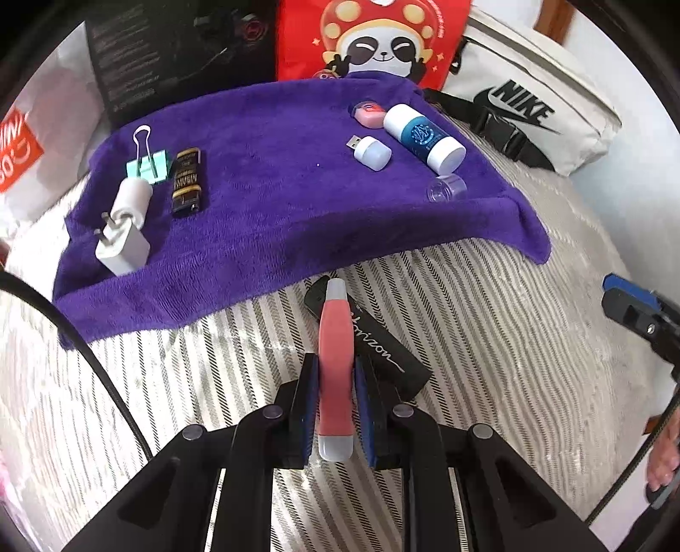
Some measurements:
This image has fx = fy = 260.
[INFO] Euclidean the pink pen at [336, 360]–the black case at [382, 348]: 27 mm
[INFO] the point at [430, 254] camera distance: 167 mm
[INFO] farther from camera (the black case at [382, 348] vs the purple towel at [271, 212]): the purple towel
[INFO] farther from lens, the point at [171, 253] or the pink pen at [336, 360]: the point at [171, 253]
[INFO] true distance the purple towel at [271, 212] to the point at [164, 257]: 78 mm
